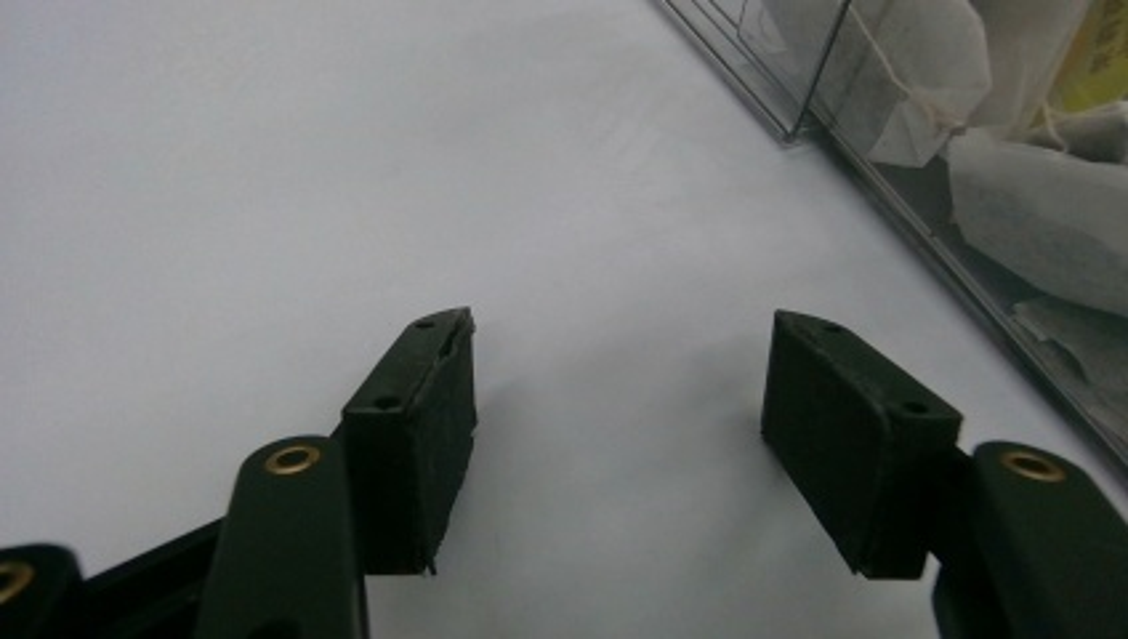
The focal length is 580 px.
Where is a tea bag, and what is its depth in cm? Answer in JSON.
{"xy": [1038, 201], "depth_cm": 9.7}
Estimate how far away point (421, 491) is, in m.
0.070
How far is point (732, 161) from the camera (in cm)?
14.6
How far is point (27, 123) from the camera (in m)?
0.158
